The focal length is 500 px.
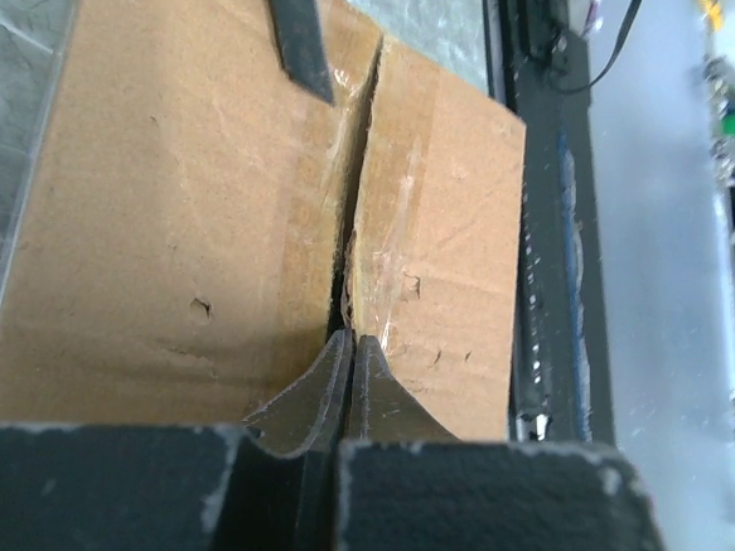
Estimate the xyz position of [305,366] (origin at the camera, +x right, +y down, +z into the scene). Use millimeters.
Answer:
(-18, 26, 141)

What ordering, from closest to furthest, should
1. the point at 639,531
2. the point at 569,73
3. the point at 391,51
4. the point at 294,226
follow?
the point at 639,531 → the point at 294,226 → the point at 391,51 → the point at 569,73

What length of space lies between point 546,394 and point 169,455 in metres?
0.40

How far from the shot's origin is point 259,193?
0.448ft

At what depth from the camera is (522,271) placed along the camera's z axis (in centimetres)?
38.5

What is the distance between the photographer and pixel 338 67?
0.503 ft

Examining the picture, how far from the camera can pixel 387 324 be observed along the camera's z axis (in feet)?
0.52

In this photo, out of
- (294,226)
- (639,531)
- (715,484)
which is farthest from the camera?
(715,484)

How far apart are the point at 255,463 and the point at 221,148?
106 millimetres

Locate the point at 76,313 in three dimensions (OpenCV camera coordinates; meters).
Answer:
(-0.063, 0.008, 0.107)

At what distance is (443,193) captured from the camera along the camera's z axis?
0.18 metres

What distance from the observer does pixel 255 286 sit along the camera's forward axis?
0.13m

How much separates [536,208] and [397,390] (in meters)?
0.34

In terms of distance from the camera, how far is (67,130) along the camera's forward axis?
0.11 meters

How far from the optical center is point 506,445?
33mm

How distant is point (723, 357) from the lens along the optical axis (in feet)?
2.23

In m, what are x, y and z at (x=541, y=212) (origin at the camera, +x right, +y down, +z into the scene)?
(0.143, -0.052, 0.403)

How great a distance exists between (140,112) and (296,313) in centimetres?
6.4

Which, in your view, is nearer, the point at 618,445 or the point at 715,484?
the point at 618,445

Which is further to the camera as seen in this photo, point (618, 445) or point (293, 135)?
point (618, 445)

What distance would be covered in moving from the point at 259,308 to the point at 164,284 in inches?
1.00

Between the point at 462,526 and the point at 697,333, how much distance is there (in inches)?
28.51
